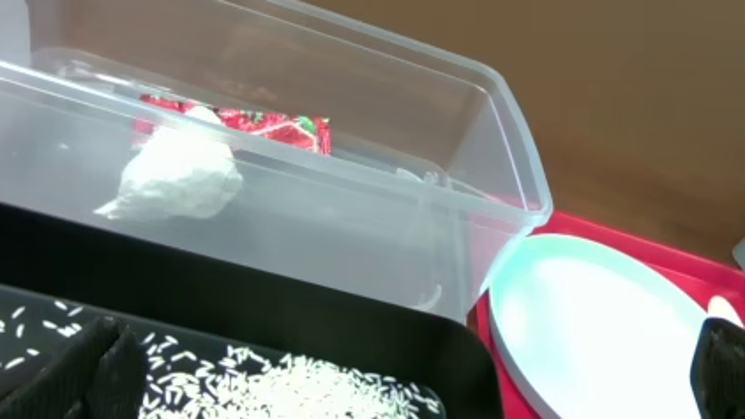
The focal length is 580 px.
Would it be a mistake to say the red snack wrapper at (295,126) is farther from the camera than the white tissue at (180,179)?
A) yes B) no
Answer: B) no
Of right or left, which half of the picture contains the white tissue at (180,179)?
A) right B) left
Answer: B) left
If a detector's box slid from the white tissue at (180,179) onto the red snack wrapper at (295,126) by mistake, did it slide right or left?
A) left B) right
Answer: B) right
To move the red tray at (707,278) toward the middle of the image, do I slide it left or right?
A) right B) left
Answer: B) left
